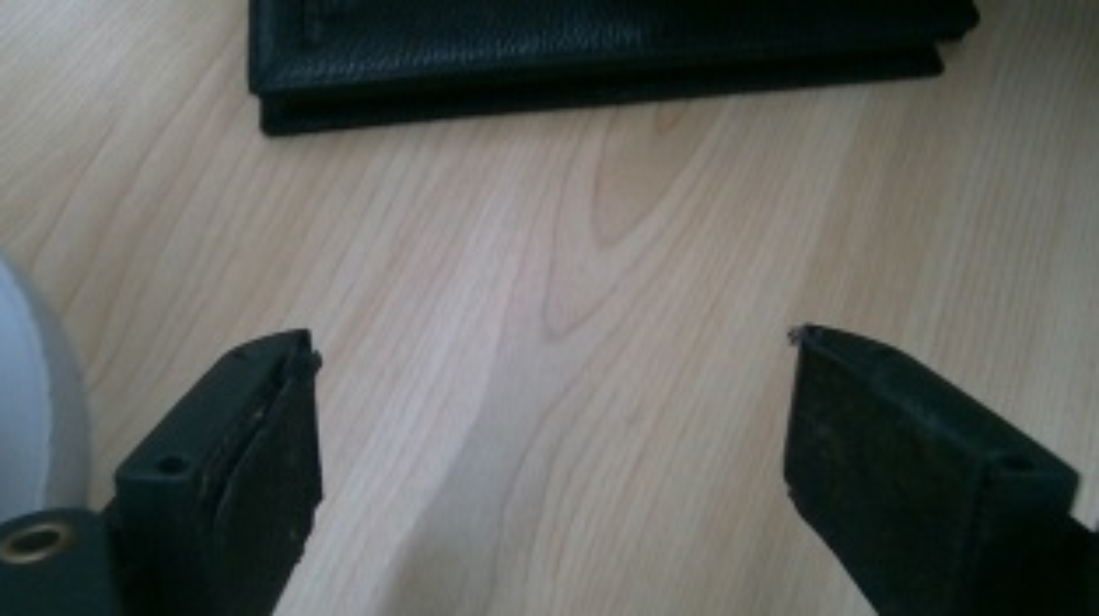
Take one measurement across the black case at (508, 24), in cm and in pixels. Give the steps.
Actual size ≈ 18.6 cm
Opposite edges: (253, 24), (974, 24)
Apparent size = 974 - 253 = 721 px
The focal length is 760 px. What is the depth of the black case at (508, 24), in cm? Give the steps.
Distance = focal length * actual size / apparent size = 760 * 18.6 / 721 = 19.6 cm
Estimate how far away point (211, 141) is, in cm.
19.7
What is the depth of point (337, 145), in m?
0.196
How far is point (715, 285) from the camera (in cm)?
17.7
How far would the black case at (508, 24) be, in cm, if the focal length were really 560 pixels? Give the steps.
Distance = focal length * actual size / apparent size = 560 * 18.6 / 721 = 14.4 cm
